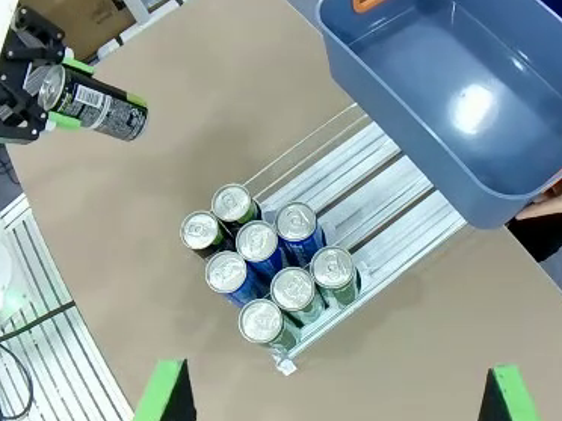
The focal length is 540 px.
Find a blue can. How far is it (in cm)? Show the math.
Position in the image: (296, 225)
Edges: (285, 242), (318, 221)
Apparent size = √((318 - 285)² + (242 - 221)²) = 39 px
Physical size ≈ 4.7 cm
Depth = focal length · physical size / apparent size = 540 · 4.7 / 39 = 65.1 cm
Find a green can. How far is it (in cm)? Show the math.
Position in the image: (334, 270)
Edges: (318, 285), (354, 267)
Apparent size = √((354 - 318)² + (285 - 267)²) = 40 px
Physical size ≈ 4.7 cm
Depth = focal length · physical size / apparent size = 540 · 4.7 / 40 = 63.5 cm
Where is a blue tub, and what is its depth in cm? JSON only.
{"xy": [452, 56], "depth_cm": 59.4}
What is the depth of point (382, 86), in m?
0.483
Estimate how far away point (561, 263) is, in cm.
163.8
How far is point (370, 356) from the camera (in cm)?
72.9
